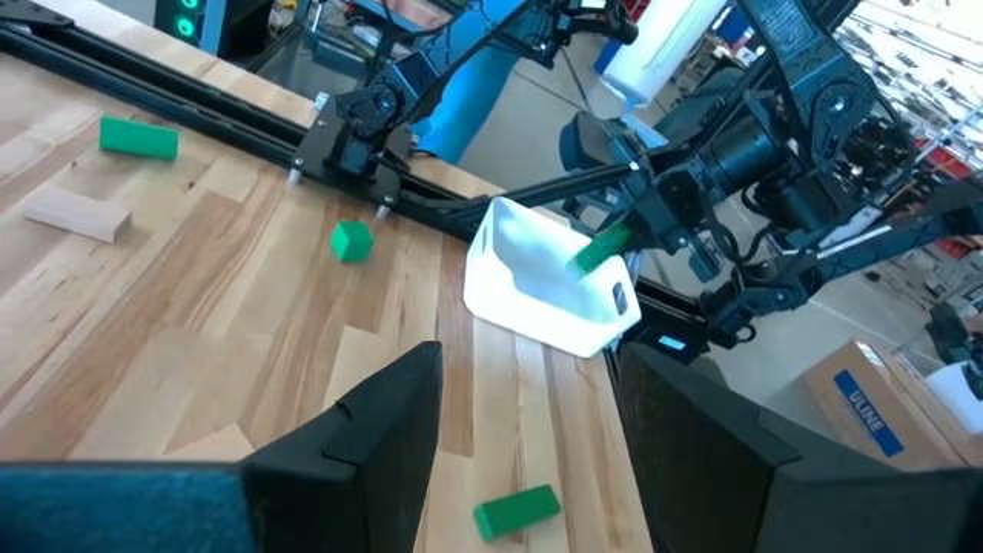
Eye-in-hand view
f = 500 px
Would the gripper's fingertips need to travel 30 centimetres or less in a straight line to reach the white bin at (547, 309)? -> no
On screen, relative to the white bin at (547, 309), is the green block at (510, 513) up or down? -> down
